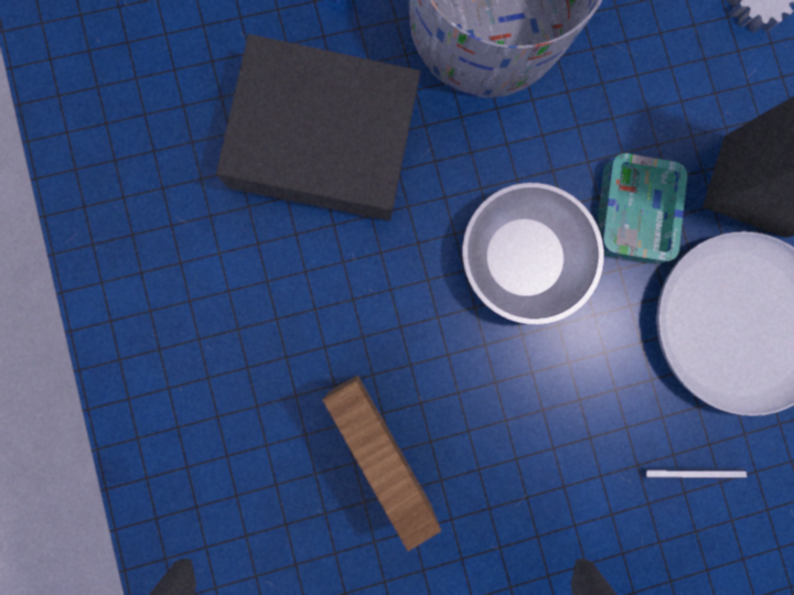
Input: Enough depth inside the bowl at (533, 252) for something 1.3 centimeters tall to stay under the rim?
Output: Yes
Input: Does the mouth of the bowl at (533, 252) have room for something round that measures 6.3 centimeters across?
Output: Yes
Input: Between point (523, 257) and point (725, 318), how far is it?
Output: About 17.3 centimeters
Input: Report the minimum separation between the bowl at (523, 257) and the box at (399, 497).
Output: About 11.0 centimeters
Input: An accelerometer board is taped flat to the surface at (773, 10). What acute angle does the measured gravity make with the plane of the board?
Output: About 90°
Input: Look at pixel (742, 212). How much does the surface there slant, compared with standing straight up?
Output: About 0°
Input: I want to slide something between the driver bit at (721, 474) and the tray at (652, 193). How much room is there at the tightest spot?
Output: About 16.4 centimeters
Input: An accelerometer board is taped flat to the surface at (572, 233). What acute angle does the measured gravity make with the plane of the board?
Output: About 56°
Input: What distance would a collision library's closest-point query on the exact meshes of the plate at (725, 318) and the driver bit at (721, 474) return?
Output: About 4.6 centimeters
